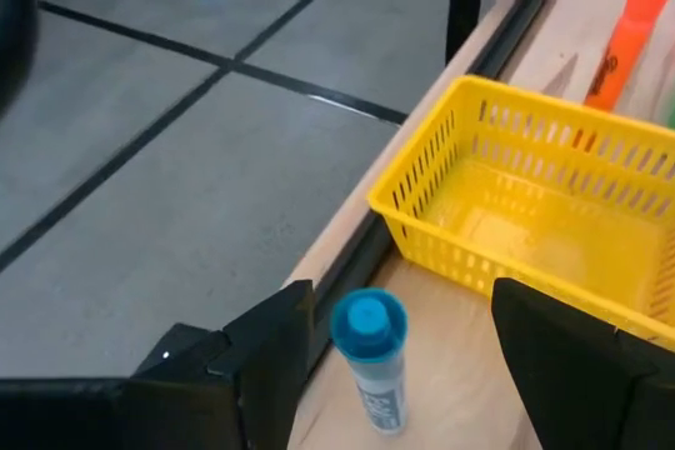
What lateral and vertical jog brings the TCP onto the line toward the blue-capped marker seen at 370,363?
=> It needs 1.0 centimetres left and 0.7 centimetres down.
